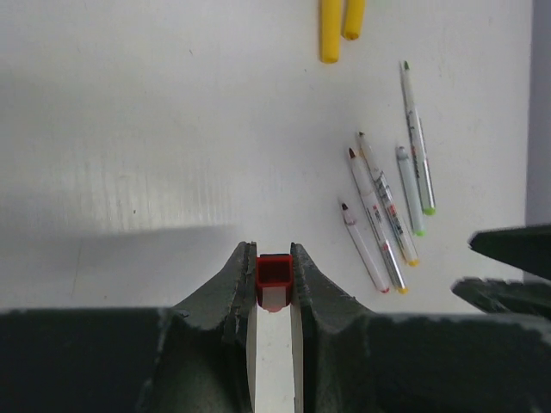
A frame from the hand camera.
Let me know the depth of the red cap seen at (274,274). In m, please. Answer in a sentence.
The distance between the lens and the red cap seen at (274,274) is 0.121 m.
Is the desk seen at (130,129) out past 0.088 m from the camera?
yes
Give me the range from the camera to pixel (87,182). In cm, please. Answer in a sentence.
In this image, the depth of pixel (87,182) is roughly 13.6 cm.
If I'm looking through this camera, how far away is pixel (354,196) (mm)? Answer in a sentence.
The camera is separated from pixel (354,196) by 244 mm.
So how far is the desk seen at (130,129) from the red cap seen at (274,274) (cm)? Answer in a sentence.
A string stretched from the desk seen at (130,129) to the red cap seen at (274,274) would measure 8.9 cm.
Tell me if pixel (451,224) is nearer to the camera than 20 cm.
no
